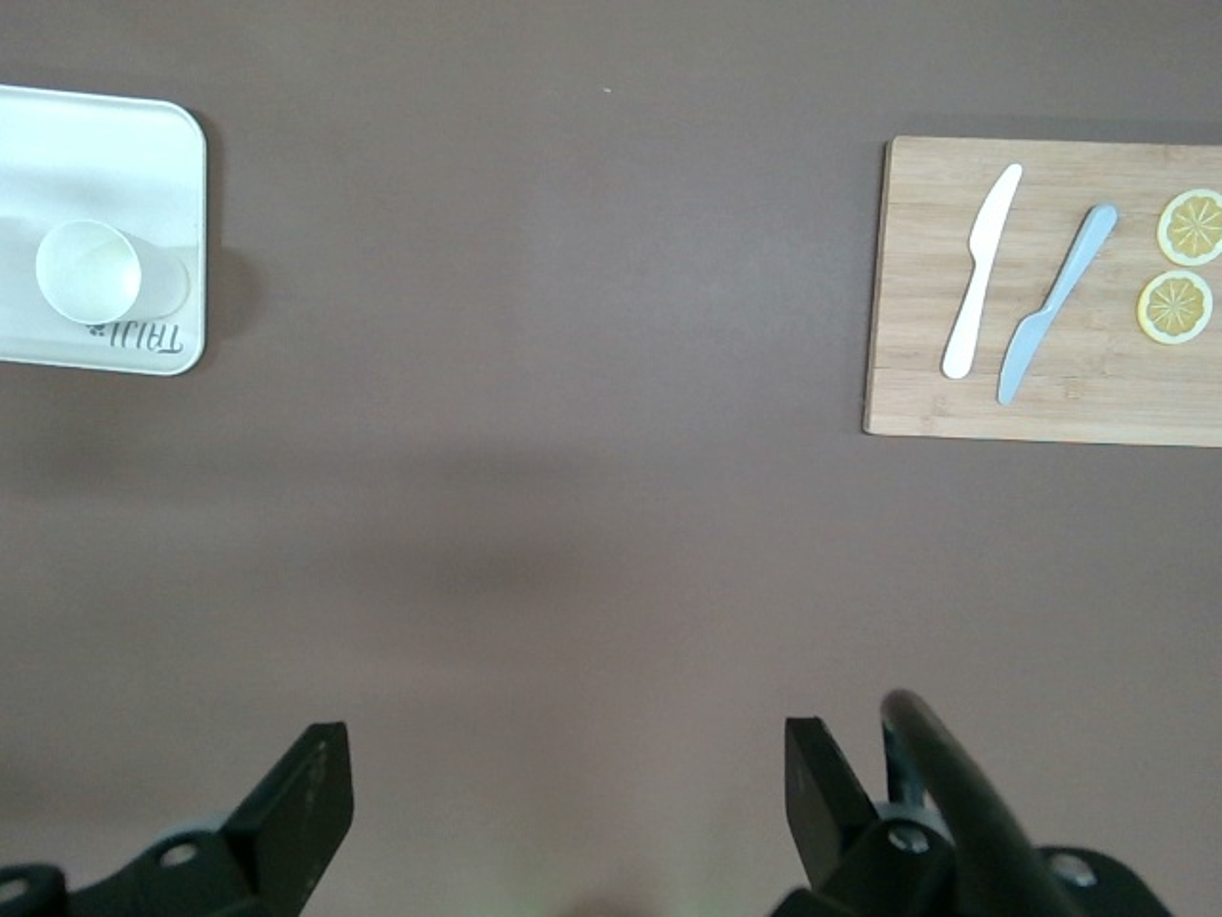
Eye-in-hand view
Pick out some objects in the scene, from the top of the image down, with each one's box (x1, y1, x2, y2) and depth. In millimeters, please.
white tray: [0, 86, 206, 374], 603 mm
wooden cutting board: [865, 138, 1222, 447], 613 mm
white knife: [941, 162, 1023, 378], 606 mm
light blue knife: [997, 204, 1119, 405], 590 mm
white plastic cup: [36, 220, 187, 325], 568 mm
lemon slice: [1136, 269, 1212, 344], 604 mm

